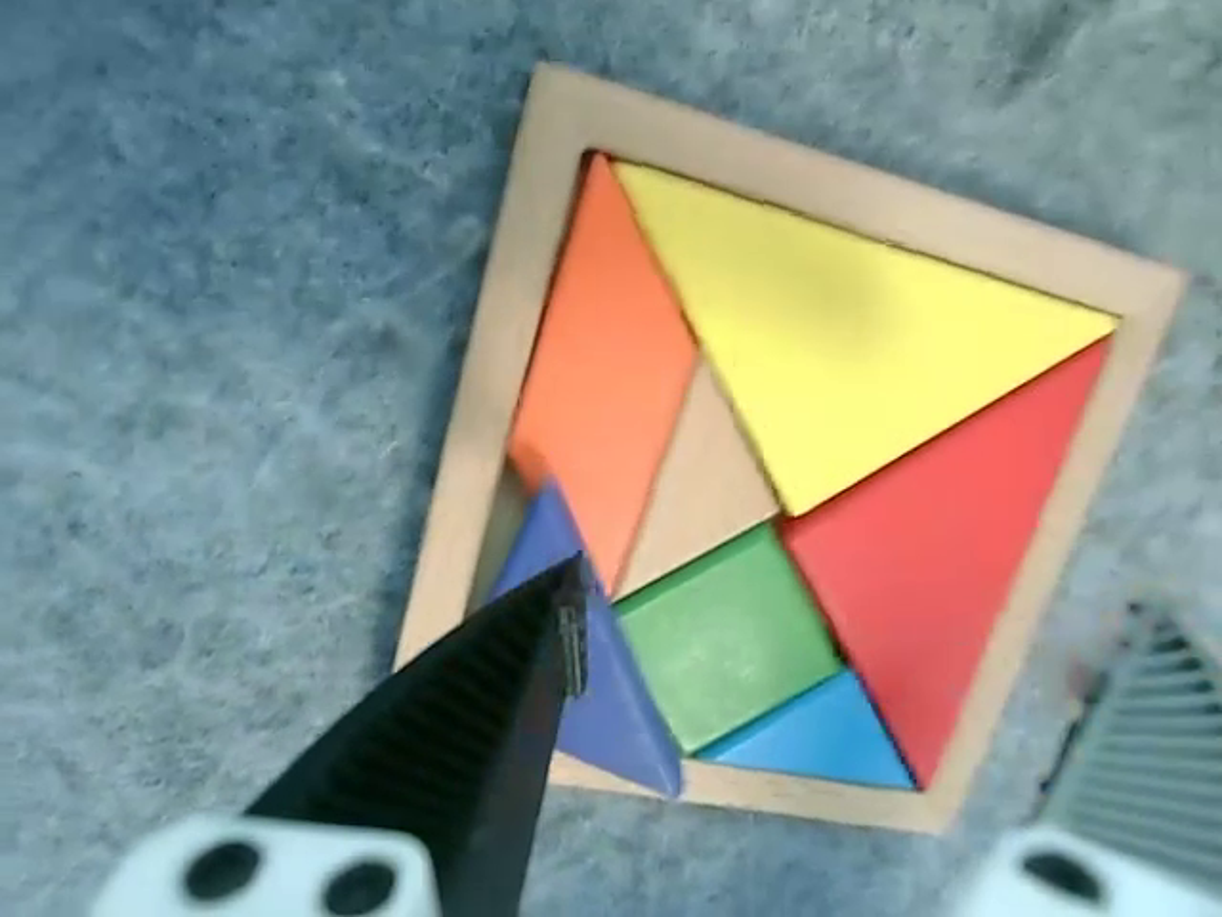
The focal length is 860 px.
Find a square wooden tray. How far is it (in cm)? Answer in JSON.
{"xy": [503, 323], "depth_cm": 14.1}
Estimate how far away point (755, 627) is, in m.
0.162
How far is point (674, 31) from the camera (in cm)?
14.1
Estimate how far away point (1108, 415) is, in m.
0.163
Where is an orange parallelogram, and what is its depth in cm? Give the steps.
Pixel: (602, 383)
Edge pixels: (534, 353), (684, 396)
Size in pixels = √((684 - 534)² + (396 - 353)²) = 156 px
True size ≈ 2.7 cm
Depth = focal length × true size / size in pixels = 860 × 2.7 / 156 = 14.9 cm
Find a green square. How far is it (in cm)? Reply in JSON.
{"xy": [728, 639], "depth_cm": 16.2}
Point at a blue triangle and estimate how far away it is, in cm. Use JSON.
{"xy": [820, 736], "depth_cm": 17.1}
